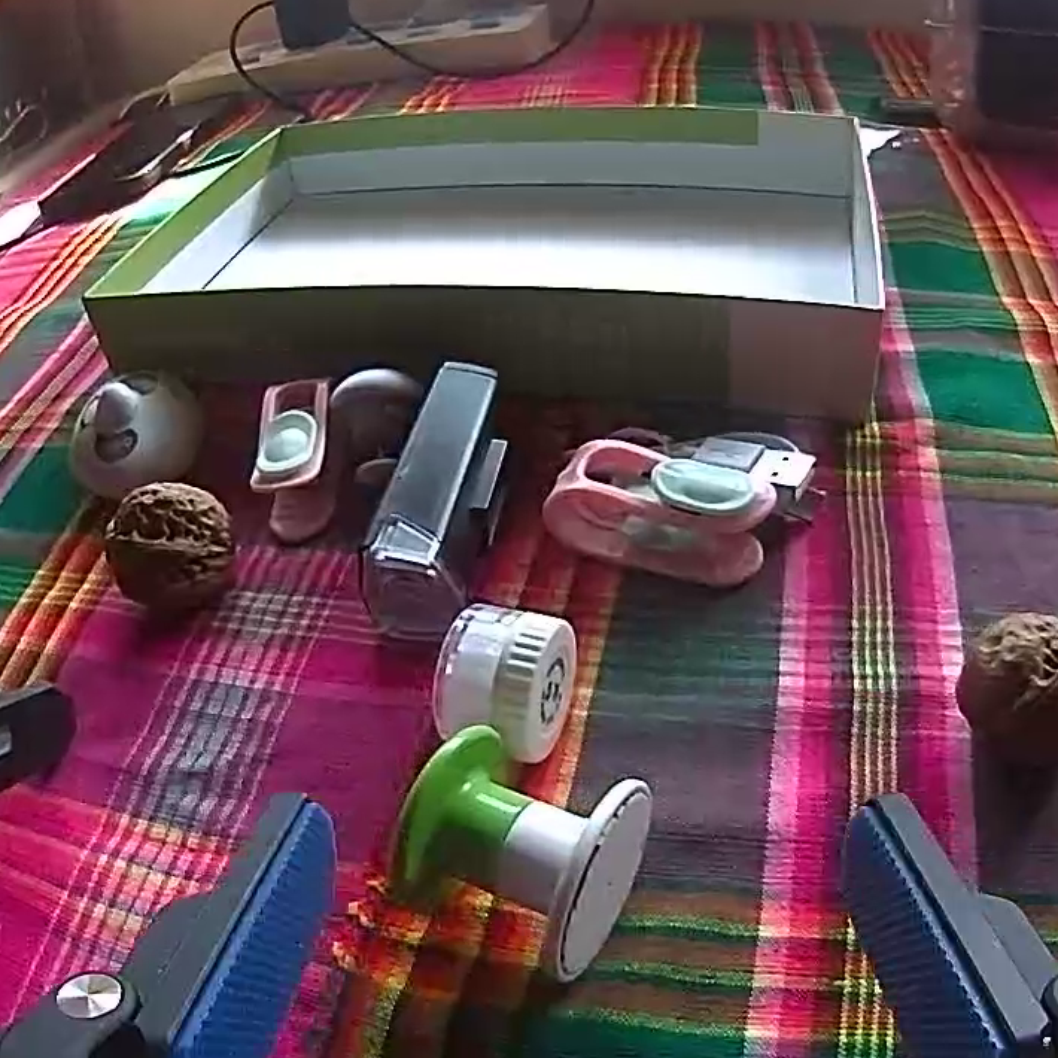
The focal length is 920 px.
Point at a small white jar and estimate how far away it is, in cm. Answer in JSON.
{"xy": [507, 657], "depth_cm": 15.7}
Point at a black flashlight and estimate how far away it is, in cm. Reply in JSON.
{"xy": [428, 499], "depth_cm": 18.8}
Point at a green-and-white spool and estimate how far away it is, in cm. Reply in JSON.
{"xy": [526, 859], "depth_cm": 13.0}
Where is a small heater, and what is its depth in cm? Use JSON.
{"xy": [1043, 18], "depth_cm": 31.2}
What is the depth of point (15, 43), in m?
0.500
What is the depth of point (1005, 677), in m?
0.150
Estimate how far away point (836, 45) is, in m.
0.508
